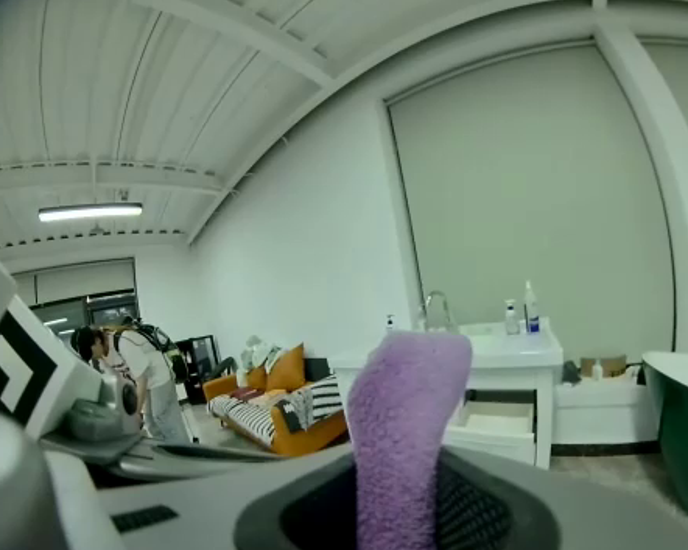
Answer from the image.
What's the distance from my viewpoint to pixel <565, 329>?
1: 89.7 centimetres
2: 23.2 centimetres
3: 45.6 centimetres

1

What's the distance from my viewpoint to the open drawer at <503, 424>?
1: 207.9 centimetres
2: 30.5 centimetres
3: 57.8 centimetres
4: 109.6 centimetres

3

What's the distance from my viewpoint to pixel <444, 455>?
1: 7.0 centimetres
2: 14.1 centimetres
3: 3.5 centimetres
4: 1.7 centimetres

1

